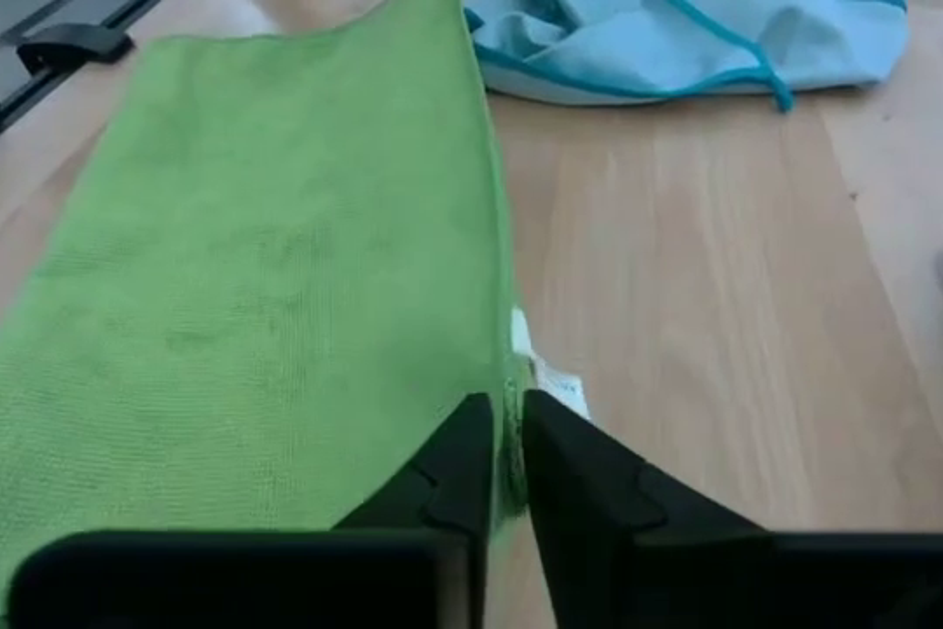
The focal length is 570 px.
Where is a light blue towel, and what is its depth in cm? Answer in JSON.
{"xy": [570, 51], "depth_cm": 29.7}
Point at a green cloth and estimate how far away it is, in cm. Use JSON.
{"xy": [255, 329], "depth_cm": 20.3}
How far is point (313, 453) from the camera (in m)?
0.17
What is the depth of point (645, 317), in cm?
21.9
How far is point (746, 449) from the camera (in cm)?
18.6
